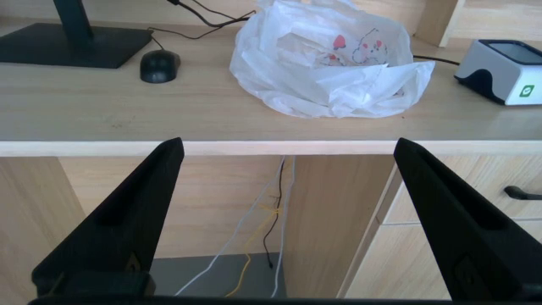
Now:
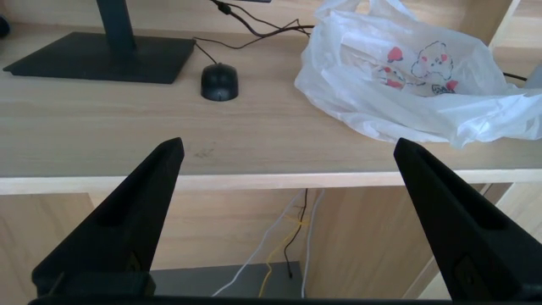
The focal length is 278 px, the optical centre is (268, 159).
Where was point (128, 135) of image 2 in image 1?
[57, 110]
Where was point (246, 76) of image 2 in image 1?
[189, 62]
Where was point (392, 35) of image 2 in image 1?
[337, 23]
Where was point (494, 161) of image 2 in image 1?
[396, 134]
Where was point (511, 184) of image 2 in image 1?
hidden
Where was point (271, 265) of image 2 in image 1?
[250, 255]
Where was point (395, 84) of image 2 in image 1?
hidden
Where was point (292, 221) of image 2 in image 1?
[268, 211]
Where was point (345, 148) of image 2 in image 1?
[255, 122]
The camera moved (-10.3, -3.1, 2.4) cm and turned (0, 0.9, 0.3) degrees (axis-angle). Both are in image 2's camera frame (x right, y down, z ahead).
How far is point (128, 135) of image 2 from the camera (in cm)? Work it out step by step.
Same point in image 1: (57, 110)
Lens distortion: small
Without the rotation = (57, 110) rotated by (0, -0.9, -0.3) degrees = (50, 111)
Disparity in x = 50 − 128 = -78 px
Pixels from centre = 50 − 268 = -218 px
Depth = (focal length × move right − pixels from centre × move ahead) ÷ disparity = (278 × (-10.3) − (-218) × 2.4) ÷ (-78) = (-2863.4 − (-523.2)) ÷ (-78) = -2340.2 ÷ (-78) = 30.0 cm
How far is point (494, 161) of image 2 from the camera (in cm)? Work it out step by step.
Same point in image 1: (396, 134)
Lens distortion: small
Without the rotation = (396, 134) rotated by (0, -0.9, -0.3) degrees = (391, 134)
Disparity in x = 391 − 494 = -103 px
Pixels from centre = 391 − 268 = 123 px
Depth = (focal length × move right − pixels from centre × move ahead) ÷ disparity = (278 × (-10.3) − 123 × 2.4) ÷ (-103) = (-2863.4 − 295.2) ÷ (-103) = -3158.6 ÷ (-103) = 30.7 cm
